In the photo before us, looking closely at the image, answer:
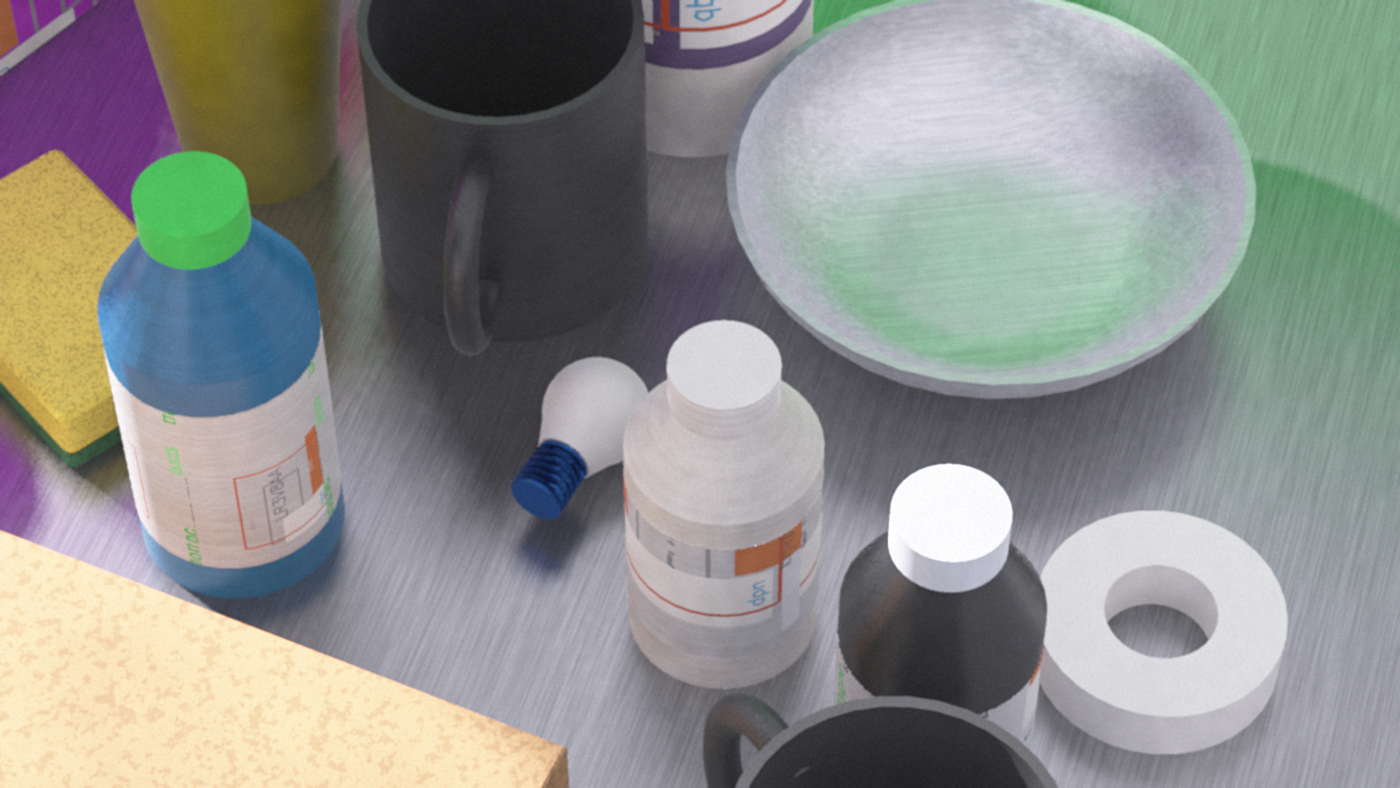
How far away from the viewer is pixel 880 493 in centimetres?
105.7

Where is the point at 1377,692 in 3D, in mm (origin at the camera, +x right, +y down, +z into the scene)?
(191, 84, 1013)

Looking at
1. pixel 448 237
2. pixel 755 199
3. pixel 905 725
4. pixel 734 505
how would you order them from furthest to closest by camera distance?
pixel 755 199 → pixel 448 237 → pixel 734 505 → pixel 905 725

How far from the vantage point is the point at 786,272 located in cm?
108.7

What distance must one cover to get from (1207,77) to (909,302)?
140 millimetres

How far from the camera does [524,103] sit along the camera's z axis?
44.39 inches

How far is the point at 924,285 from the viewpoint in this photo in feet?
3.615

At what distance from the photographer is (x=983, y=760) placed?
88.3 cm

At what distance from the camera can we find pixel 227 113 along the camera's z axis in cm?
108.9

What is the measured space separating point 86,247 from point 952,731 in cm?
34.5

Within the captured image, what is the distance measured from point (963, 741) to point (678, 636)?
0.453 feet

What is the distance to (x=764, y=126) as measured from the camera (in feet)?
3.632

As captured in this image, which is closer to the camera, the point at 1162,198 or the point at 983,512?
the point at 983,512

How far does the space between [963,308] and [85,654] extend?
0.967 feet

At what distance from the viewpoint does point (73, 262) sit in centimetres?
108.1

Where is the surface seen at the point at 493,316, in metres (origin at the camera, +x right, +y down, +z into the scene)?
(-0.061, -0.023, 1.066)

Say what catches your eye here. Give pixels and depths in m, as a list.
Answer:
- bottle (221, 386): 0.959 m

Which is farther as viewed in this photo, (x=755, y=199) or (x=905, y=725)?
(x=755, y=199)
